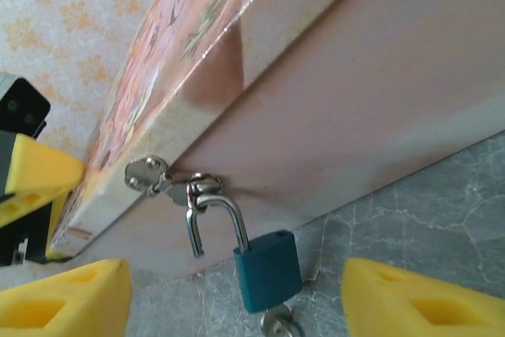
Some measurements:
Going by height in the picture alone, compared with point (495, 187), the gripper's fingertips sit lower.
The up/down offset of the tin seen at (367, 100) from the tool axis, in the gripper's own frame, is 4 centimetres up.
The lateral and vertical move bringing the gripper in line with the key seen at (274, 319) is 2 centimetres right and 5 centimetres down.
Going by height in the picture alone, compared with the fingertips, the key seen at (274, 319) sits lower.
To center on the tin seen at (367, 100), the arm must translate right.
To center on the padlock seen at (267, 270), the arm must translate right.
